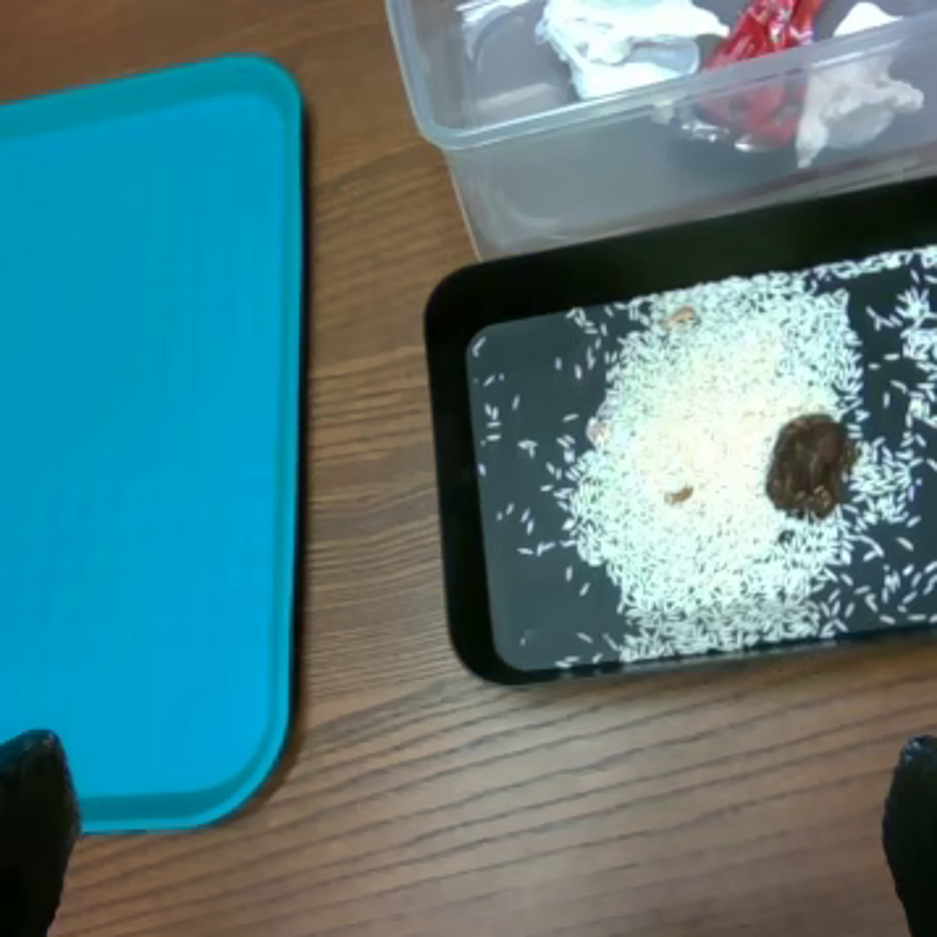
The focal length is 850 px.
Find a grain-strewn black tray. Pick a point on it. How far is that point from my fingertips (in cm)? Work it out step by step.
Where the fingertips would meet: at (473, 782), depth ≈ 9.5 cm
Grain-strewn black tray: at (539, 625), depth ≈ 36.8 cm
Ahead = object depth - fingertip depth = 36.8 - 9.5 = 27.3 cm
Right of the fingertips ≈ 2.8 cm
Down from the fingertips ≈ 3.3 cm
Straight-line distance = √(ahead² + right² + down²) = √(27.3² + 2.8² + 3.3²) = 27.6 cm
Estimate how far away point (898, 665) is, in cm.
33.8
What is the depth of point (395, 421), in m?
0.415
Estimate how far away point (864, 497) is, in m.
0.356
